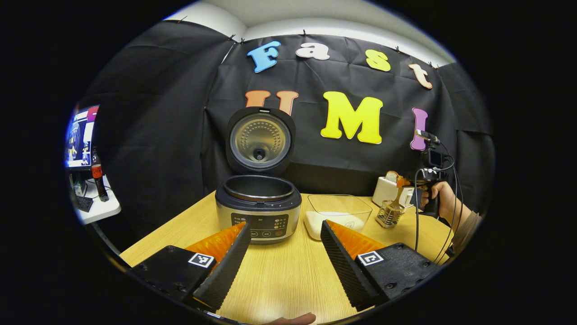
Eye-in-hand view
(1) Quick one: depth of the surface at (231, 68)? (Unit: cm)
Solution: 73.5
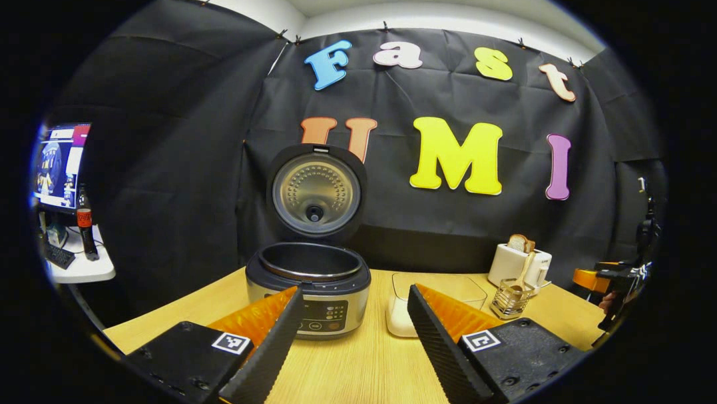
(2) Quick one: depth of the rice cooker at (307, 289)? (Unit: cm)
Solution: 25.4
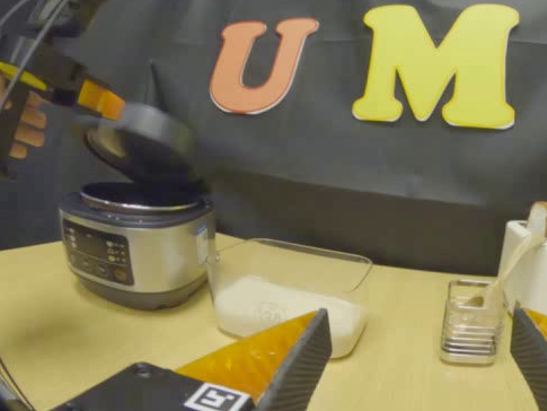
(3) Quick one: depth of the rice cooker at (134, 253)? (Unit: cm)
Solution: 50.3
